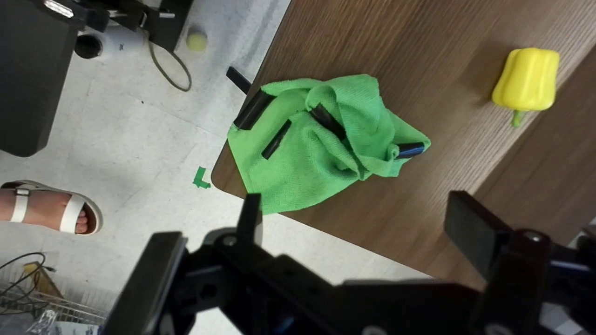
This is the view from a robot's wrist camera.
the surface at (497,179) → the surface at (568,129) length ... 90 millimetres
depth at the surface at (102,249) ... 1289 millimetres
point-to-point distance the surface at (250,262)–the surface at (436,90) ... 312 millimetres
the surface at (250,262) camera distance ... 99 millimetres
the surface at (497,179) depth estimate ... 397 millimetres
